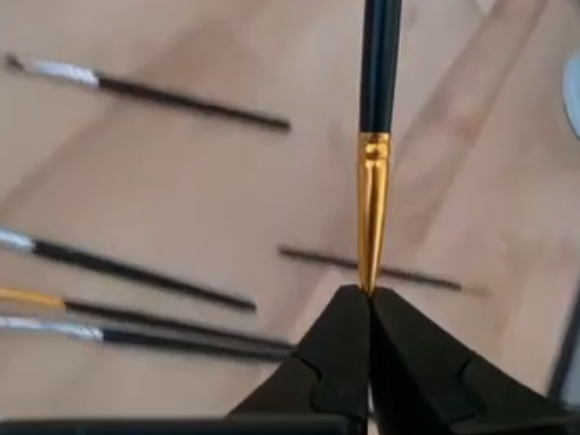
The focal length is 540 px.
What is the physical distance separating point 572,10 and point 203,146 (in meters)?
0.439

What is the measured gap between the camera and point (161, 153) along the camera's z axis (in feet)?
0.873

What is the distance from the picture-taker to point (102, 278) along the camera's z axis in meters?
0.240

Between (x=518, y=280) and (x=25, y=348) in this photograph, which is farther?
(x=518, y=280)

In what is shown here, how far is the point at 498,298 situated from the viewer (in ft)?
1.220

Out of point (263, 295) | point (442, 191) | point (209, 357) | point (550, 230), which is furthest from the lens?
point (550, 230)

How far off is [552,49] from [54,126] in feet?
1.436

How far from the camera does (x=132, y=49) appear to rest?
27.0cm

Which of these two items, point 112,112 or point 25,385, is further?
point 112,112

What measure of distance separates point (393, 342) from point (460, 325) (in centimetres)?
29.0

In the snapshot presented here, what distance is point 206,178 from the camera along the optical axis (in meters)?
0.276

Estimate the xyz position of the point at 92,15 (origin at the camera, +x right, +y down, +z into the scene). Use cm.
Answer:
(-9.4, -9.6, 26.3)

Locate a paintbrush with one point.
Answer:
[378, 116]

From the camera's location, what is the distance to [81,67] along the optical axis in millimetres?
256

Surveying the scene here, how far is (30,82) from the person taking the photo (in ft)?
0.794

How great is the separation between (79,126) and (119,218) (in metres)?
0.045

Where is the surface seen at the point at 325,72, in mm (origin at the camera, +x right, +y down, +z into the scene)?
(22, -89, 333)

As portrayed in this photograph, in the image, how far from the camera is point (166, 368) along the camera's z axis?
0.804ft
